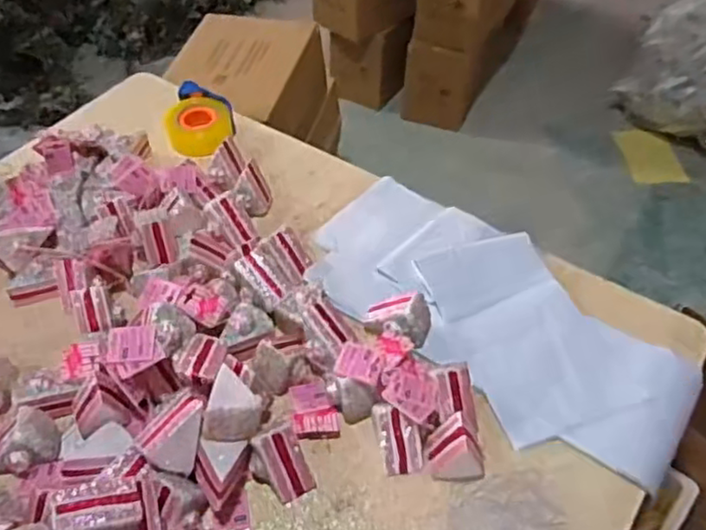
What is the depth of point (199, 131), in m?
1.248
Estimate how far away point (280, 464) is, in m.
0.757
